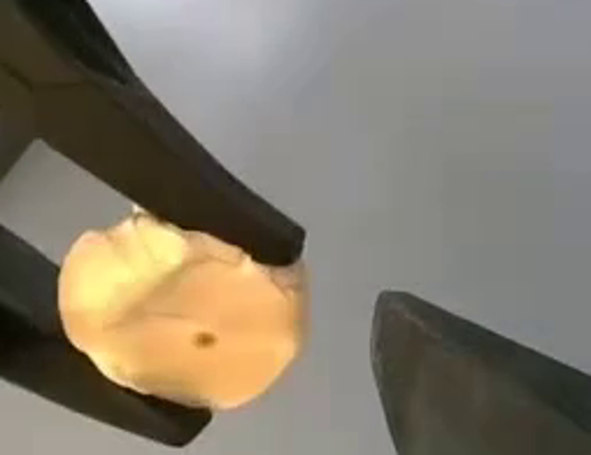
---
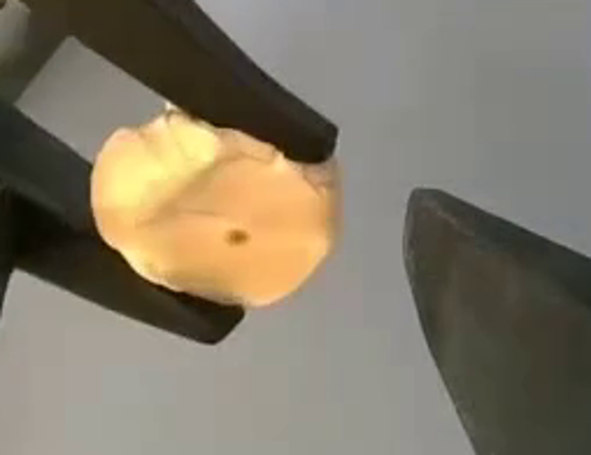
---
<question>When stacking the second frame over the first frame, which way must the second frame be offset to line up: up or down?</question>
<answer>down</answer>
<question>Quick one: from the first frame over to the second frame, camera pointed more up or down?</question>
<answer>down</answer>
